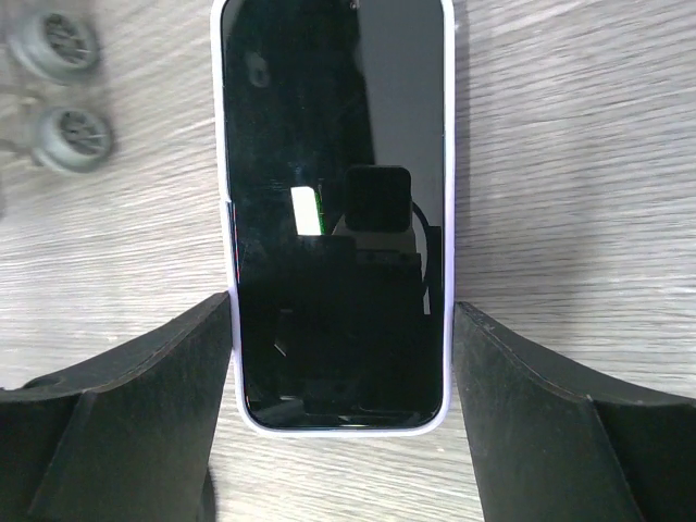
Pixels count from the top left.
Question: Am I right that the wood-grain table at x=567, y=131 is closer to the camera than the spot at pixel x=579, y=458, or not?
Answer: No.

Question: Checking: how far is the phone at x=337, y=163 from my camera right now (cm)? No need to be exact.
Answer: 13 centimeters.

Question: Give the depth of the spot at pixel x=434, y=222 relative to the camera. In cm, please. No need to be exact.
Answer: 13 centimeters.

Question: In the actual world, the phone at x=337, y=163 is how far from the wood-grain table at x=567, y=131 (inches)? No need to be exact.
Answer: 3 inches.

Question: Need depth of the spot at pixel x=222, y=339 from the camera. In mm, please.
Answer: 132 millimeters.

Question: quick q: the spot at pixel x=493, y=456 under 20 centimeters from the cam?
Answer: Yes.

